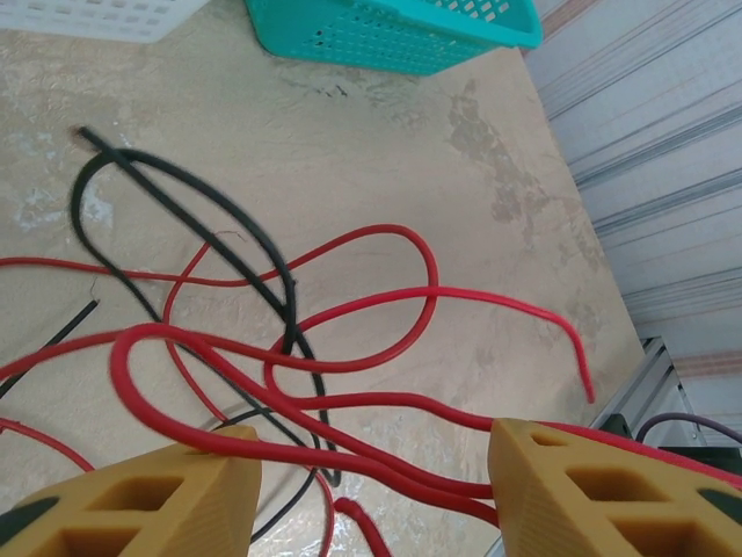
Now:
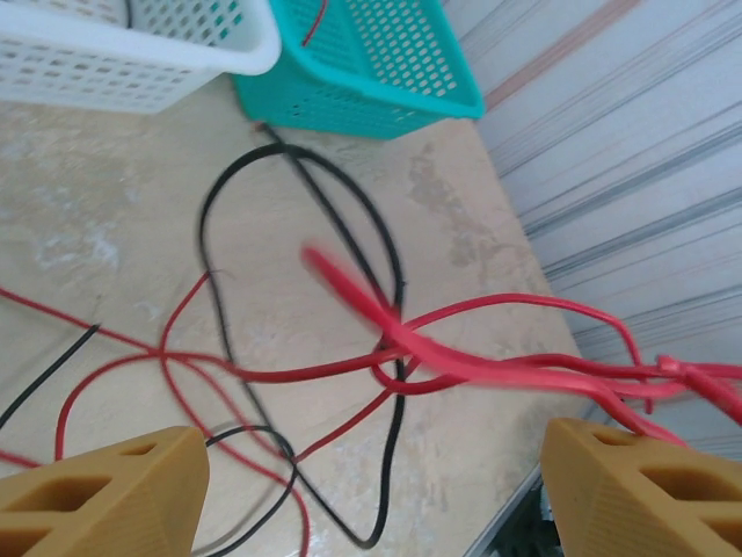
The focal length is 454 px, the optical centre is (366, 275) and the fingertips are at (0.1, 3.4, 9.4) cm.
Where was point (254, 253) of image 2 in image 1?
[271, 209]
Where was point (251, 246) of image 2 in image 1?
[267, 201]
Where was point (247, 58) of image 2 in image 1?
out of view
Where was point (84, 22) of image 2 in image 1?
out of view
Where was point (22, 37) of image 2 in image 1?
out of view
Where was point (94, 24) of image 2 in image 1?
out of view
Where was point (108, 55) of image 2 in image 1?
out of view
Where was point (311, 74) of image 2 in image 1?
out of view
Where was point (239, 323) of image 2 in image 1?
[254, 290]
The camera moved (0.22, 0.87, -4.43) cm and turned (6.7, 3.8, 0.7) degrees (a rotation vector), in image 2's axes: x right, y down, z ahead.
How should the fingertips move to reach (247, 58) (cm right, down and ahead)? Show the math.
Same point in image 1: out of view, so can't triangulate
Depth by eye ≈ 25.7 cm
Right of the camera = (x - centre x) · depth / focal length = (247 - 366) · 25.7 / 454 = -6.7 cm
Down from the camera = (y - centre y) · depth / focal length = (58 - 275) · 25.7 / 454 = -12.3 cm
From the fingertips = (right, down, depth) - fingertips = (-6.7, -12.3, 25.7) - (0.1, 3.4, 9.4) = (-6.8, -15.7, 16.3) cm
Between the fingers? no
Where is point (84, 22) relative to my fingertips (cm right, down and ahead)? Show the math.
Same point in image 1: out of view, so can't triangulate
Depth by eye ≈ 19.5 cm
Right of the camera ≈ -12.3 cm
Down from the camera ≈ -11.0 cm
From the fingertips = (right, down, depth) - fingertips = (-12.3, -11.0, 19.5) - (0.1, 3.4, 9.4) = (-12.4, -14.4, 10.1) cm
Between the fingers? no
